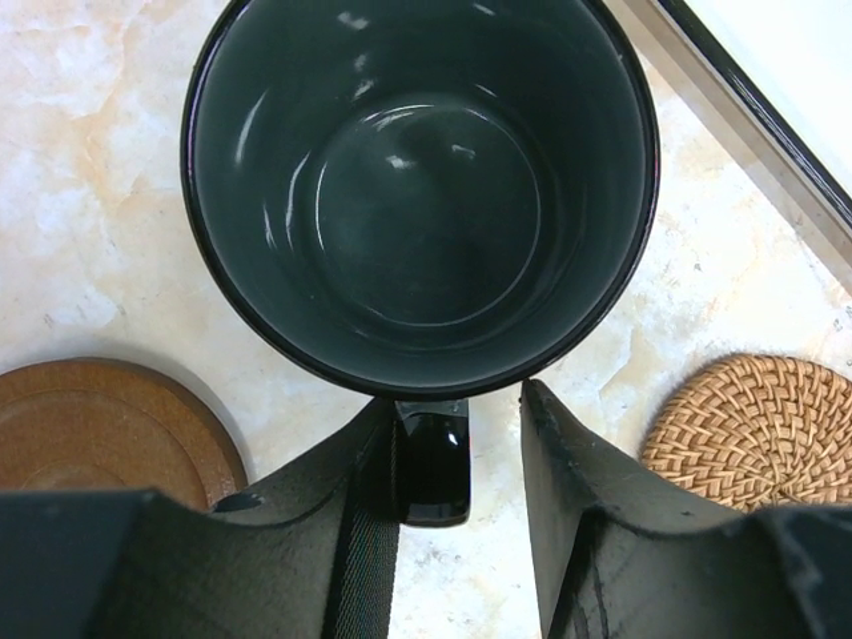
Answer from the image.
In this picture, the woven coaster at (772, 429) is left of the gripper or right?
right
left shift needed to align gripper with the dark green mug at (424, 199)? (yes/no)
yes
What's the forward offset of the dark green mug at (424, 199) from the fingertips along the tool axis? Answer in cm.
roughly 4.4 cm
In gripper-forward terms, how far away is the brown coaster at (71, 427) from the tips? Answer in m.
roughly 0.013 m
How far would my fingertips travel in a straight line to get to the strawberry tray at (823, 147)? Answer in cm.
roughly 16.3 cm
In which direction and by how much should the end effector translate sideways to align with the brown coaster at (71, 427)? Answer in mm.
left by 131 mm
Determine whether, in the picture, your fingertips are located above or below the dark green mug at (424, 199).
below
